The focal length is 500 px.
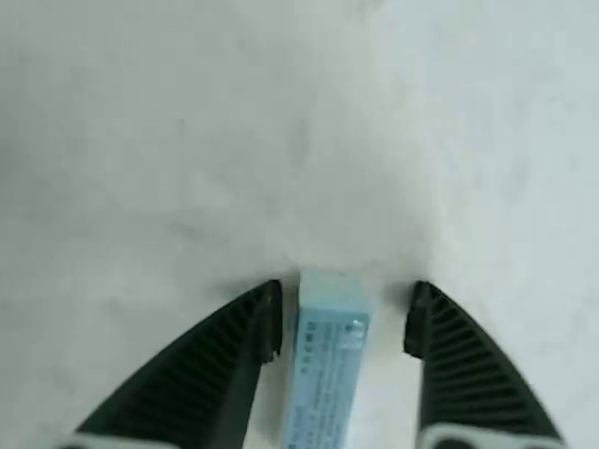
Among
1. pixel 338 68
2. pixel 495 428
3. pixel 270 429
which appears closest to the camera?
pixel 495 428

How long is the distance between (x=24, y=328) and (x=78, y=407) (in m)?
0.03

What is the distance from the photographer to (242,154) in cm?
12.2

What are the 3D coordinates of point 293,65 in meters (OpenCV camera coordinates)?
(-0.001, -0.036, 0.112)

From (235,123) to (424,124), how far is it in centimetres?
4.4

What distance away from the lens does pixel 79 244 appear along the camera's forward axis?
0.13m

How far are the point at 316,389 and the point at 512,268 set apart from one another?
6.1 cm

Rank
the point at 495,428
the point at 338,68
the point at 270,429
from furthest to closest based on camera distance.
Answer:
the point at 270,429, the point at 338,68, the point at 495,428

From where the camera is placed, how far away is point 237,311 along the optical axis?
11.6 cm

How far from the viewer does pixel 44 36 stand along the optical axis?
10.9 cm

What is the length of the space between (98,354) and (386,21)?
118 mm

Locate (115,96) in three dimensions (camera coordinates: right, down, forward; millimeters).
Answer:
(-42, -29, 114)

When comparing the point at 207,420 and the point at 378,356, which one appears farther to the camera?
the point at 378,356

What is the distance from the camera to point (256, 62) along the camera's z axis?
0.366 ft

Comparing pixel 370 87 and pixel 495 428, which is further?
pixel 370 87

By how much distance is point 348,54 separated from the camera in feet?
0.36

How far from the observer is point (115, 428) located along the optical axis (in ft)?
0.28

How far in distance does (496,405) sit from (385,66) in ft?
0.24

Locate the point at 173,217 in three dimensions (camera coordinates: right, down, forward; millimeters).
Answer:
(-32, -2, 128)

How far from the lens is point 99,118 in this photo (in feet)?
0.38

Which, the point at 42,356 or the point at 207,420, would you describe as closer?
the point at 207,420

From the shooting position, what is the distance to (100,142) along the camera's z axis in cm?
11.9

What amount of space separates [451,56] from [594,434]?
12.6cm
